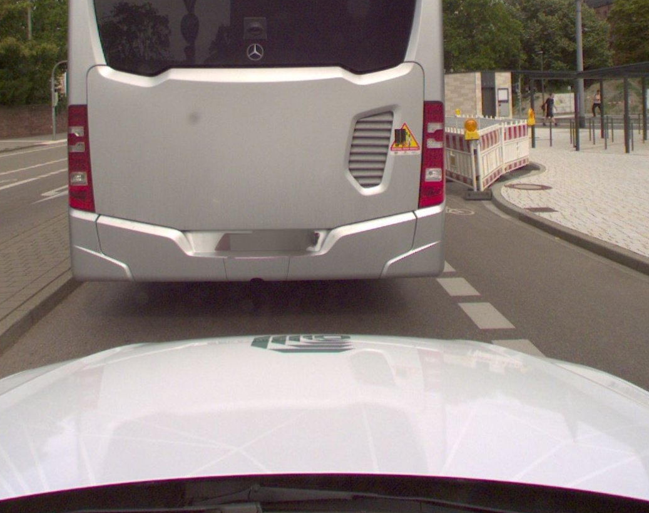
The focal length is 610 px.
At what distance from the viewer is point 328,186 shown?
12.9 feet

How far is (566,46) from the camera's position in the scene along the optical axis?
76.0 metres

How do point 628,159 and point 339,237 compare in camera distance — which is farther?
point 628,159

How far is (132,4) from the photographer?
11.8 ft

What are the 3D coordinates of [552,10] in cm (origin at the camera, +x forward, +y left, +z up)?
(7237, -2842, 2982)

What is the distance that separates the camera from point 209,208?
3.95 metres

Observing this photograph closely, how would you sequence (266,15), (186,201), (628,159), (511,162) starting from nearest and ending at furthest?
(266,15)
(186,201)
(511,162)
(628,159)

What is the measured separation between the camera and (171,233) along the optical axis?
12.9ft

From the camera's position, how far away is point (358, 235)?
400 cm

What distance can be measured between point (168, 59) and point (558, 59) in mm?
77624

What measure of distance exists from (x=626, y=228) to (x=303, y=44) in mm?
5019

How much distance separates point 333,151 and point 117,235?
4.88ft

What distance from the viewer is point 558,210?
27.1ft

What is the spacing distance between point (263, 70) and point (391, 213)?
4.08 ft

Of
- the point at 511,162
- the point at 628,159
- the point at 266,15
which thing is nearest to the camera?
the point at 266,15

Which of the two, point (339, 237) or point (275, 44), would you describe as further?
point (339, 237)

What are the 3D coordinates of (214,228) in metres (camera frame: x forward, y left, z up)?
(3.97, 0.72, 0.18)

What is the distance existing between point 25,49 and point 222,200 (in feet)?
136

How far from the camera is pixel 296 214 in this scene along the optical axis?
397 cm

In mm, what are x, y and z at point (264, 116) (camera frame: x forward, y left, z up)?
(3848, 400, 885)

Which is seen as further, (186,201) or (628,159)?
(628,159)

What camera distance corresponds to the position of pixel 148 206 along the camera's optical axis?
391cm

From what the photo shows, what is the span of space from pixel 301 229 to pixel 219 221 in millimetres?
536
